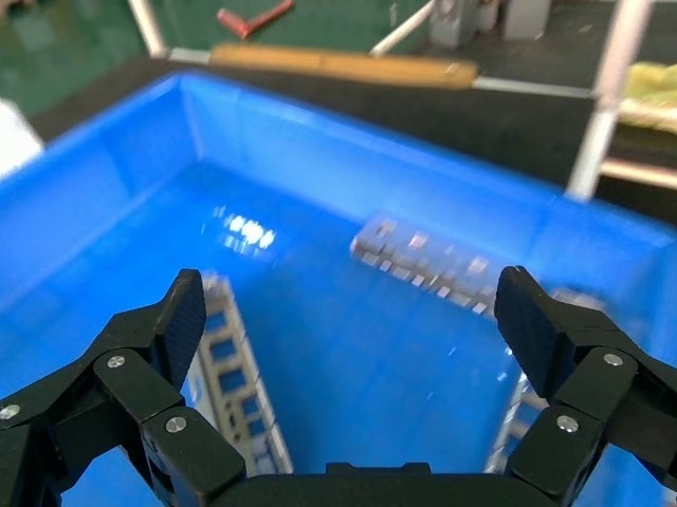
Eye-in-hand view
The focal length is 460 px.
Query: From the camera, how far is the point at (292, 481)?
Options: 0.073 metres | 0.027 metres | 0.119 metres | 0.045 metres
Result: 0.073 metres
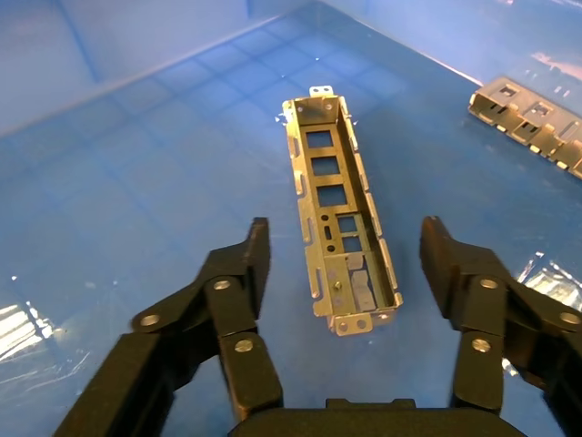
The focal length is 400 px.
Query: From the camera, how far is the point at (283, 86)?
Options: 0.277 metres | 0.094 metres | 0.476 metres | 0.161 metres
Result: 0.277 metres
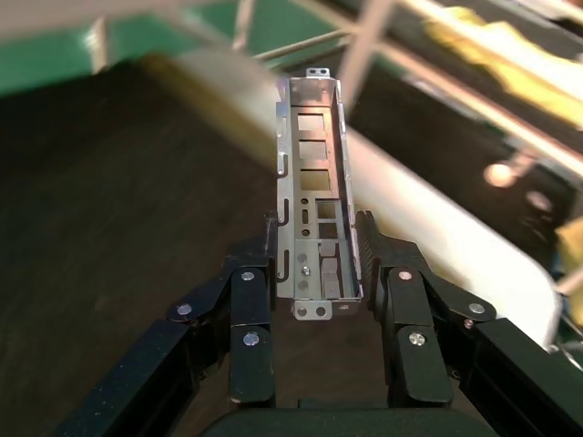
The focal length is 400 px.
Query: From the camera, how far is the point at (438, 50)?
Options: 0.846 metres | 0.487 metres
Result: 0.846 metres
